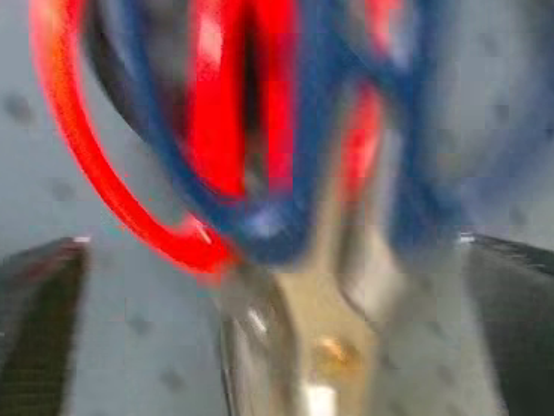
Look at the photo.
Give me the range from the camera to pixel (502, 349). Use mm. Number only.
96
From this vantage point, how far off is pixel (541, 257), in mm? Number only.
91
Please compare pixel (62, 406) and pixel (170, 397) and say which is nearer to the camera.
pixel (62, 406)
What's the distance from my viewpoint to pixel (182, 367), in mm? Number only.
173
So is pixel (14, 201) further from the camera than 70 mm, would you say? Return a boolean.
True
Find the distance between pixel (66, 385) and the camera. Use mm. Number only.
88
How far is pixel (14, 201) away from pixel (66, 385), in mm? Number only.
60
